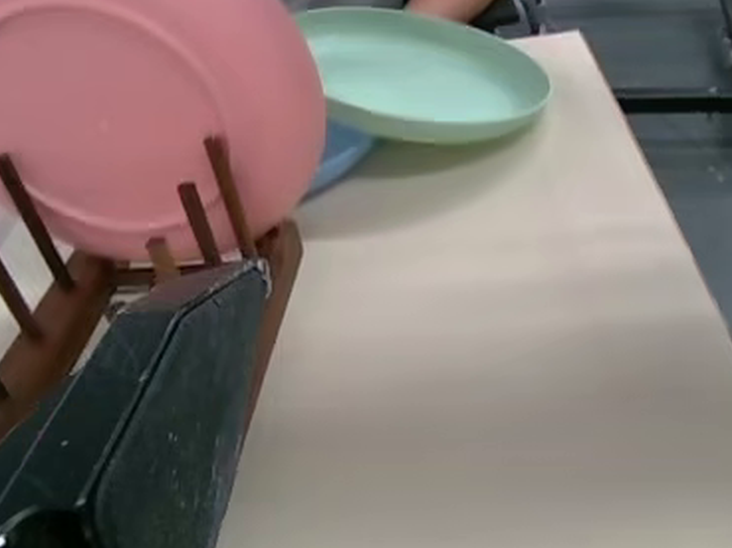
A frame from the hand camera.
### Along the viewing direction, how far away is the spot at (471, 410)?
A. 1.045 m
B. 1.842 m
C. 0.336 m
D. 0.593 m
C.

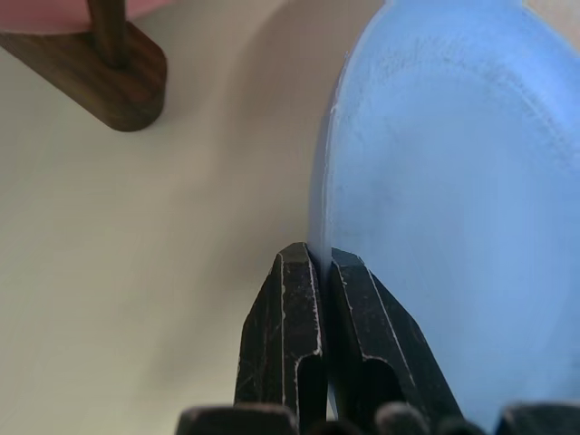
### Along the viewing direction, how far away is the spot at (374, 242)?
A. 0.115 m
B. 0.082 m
A.

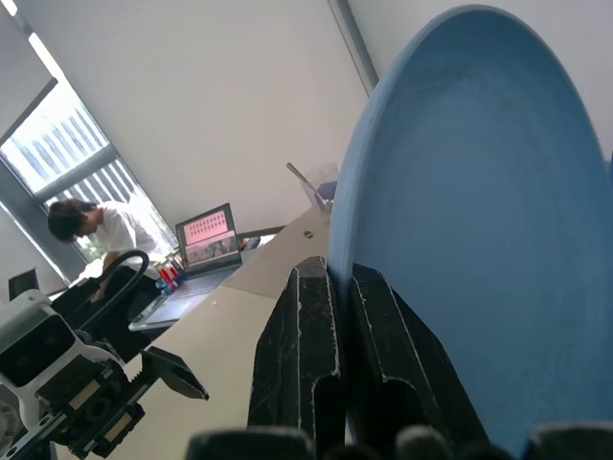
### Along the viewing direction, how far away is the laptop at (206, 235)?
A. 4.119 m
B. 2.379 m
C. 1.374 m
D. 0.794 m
C.

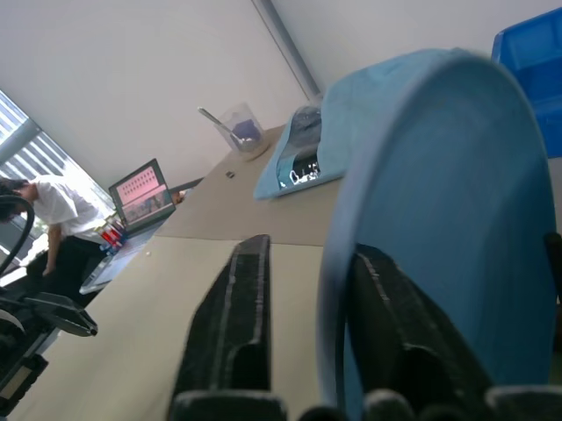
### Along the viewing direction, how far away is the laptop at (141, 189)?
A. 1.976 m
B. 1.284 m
B.

